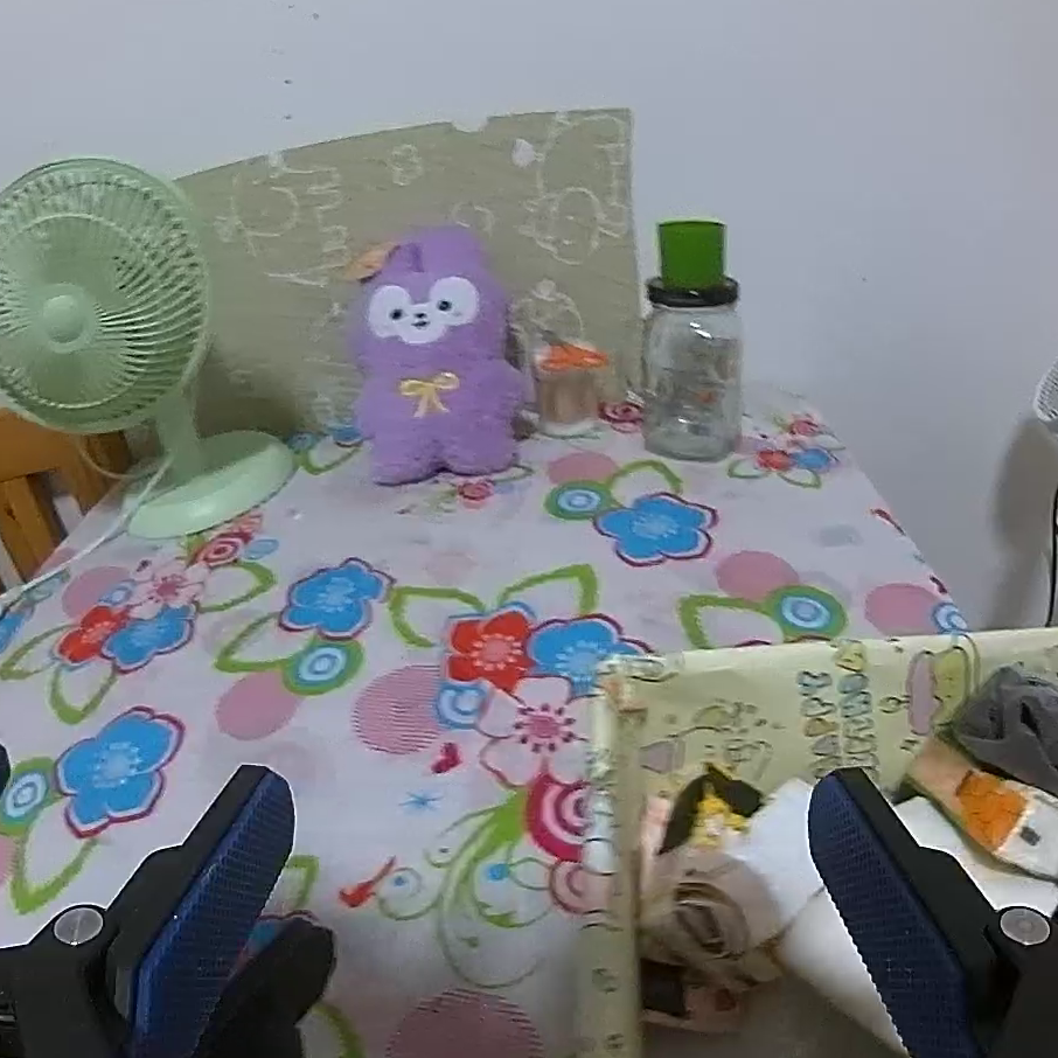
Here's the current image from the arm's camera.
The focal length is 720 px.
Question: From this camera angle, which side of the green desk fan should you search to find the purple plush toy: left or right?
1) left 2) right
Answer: 2

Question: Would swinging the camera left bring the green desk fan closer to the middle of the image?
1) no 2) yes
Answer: 2

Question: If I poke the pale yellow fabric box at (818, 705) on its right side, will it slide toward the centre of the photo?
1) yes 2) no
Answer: 1

